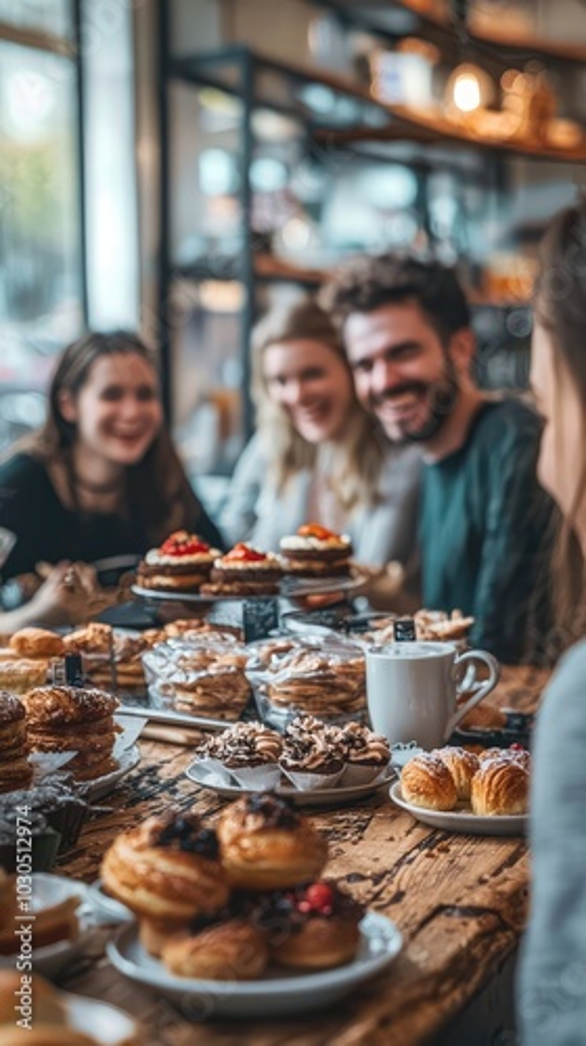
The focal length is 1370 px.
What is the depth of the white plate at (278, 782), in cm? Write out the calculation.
Edge pixels: (186, 777), (390, 782)
Physical span ≈ 23.7 cm
Span in pixels = √((390 − 186)² + (782 − 777)²) = 204 px
Depth = focal length × physical span / span in pixels = 1370 × 23.7 / 204 = 159.2 cm
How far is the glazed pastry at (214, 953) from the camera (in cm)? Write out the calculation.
Edge pixels: (160, 953), (269, 953)
Physical span ≈ 8.4 cm
Span in pixels = 269 − 160 = 109 px
Depth = focal length × physical span / span in pixels = 1370 × 8.4 / 109 = 105.6 cm
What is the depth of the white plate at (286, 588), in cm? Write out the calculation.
Edge pixels: (135, 592), (366, 585)
Physical span ≈ 37.2 cm
Span in pixels = √((366 − 135)² + (592 − 585)²) = 231 px
Depth = focal length × physical span / span in pixels = 1370 × 37.2 / 231 = 220.6 cm
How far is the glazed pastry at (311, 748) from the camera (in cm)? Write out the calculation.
Edge pixels: (308, 716), (308, 790)
Physical span ≈ 8.6 cm
Span in pixels = 790 − 716 = 74 px
Depth = focal length × physical span / span in pixels = 1370 × 8.6 / 74 = 159.2 cm
